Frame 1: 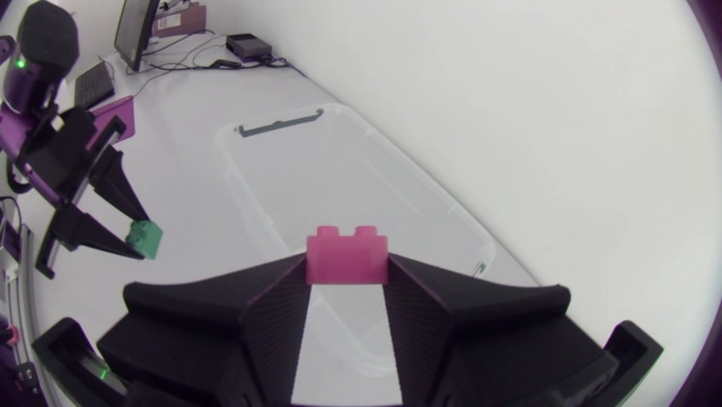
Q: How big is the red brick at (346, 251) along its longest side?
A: roughly 0.032 m
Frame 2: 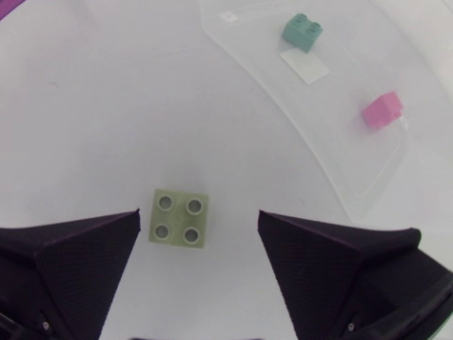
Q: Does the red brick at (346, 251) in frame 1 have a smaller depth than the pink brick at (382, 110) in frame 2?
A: yep
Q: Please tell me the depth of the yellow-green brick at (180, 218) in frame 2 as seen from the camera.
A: roughly 0.114 m
